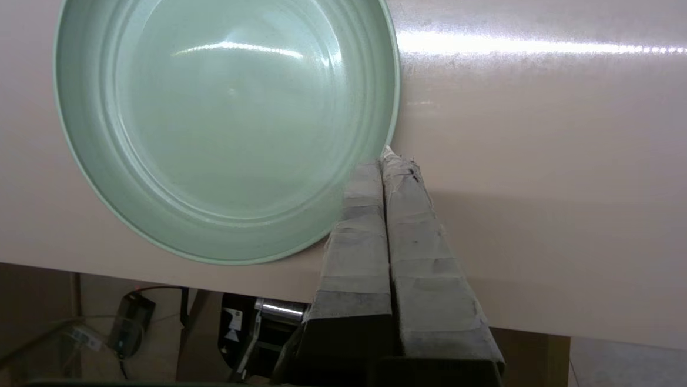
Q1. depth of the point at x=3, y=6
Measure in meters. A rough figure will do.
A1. 0.24 meters or so.

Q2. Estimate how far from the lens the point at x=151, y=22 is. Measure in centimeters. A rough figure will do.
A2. I'd estimate 23 centimeters.

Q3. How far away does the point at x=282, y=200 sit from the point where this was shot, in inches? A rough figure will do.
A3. The camera is 9 inches from the point at x=282, y=200.

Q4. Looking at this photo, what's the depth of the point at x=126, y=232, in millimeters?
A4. 256 millimeters or so.

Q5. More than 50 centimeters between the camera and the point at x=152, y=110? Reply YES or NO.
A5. NO

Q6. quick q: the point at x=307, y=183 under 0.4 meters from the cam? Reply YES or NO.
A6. YES

